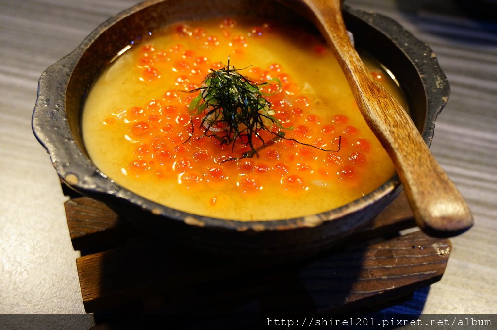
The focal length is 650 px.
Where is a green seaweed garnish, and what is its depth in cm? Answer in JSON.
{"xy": [237, 110], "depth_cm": 24.5}
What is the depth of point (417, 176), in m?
0.209
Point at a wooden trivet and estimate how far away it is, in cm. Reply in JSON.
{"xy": [249, 286], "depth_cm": 25.0}
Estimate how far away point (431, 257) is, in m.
0.260
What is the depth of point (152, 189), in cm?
23.3
